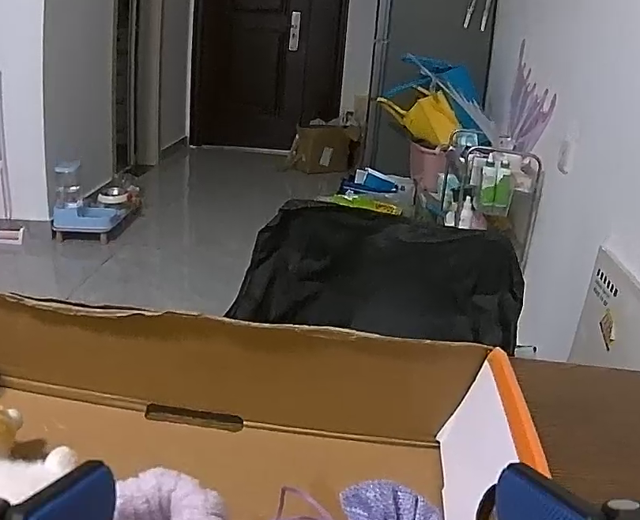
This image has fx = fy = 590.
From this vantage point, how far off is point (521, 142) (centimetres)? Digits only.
201

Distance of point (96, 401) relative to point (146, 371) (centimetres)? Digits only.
4

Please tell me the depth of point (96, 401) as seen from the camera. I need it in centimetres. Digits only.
33

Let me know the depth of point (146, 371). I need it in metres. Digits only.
0.32

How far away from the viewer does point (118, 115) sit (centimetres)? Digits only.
336

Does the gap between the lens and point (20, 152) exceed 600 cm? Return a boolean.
false

